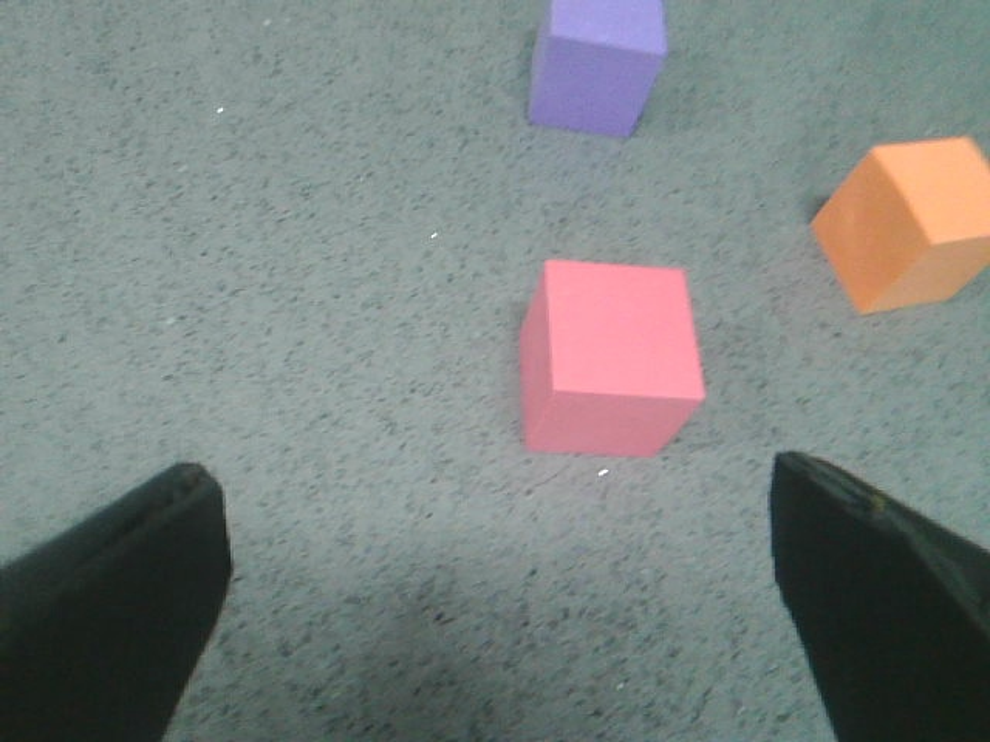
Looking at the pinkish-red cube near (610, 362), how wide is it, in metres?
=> ~0.077 m.
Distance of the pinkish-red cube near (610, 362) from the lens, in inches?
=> ~11.4 in.
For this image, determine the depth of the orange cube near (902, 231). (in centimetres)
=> ~36.5 cm.
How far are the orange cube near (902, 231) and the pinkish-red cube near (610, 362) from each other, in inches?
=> ~7.0 in.
